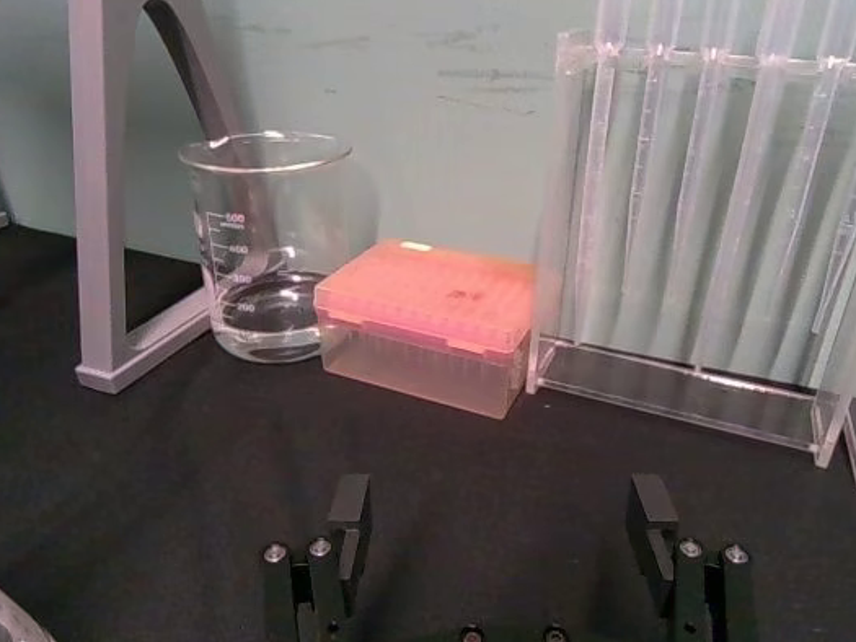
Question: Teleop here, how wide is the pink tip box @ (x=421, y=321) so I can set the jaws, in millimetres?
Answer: 118 millimetres or so.

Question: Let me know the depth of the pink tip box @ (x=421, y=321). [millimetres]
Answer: 332 millimetres, roughly.

